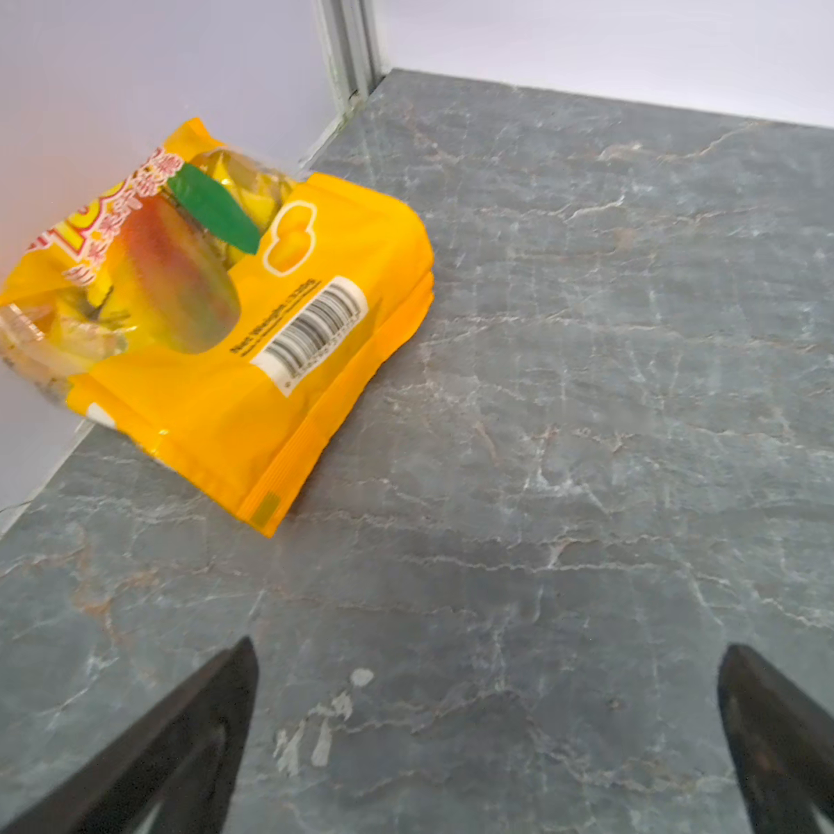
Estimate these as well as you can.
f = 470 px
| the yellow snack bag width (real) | 6 in |
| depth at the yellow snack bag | 7 in |
